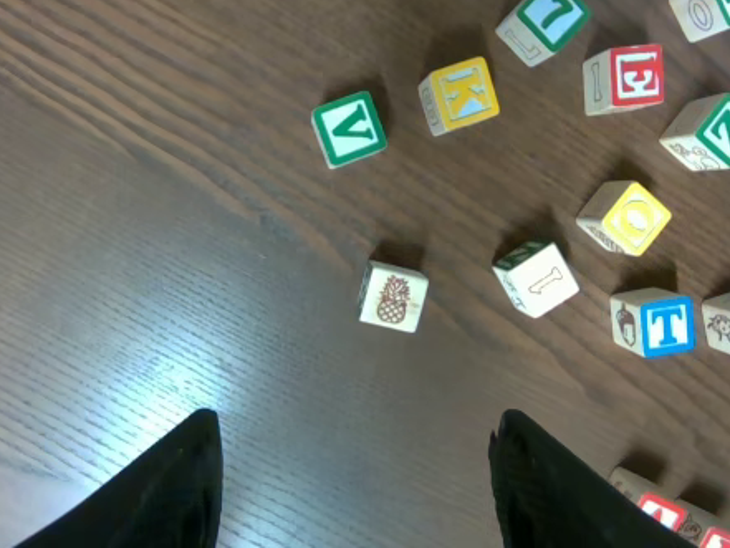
gripper centering move for the block at 545,20	9.8 centimetres to the right, then 5.8 centimetres up
fingers to the block at 545,20 forward along the gripper's pointing direction	22.4 centimetres
the cube at 623,217 lateral side vs the fingertips	right
estimated depth of the cube at 623,217	28.5 centimetres
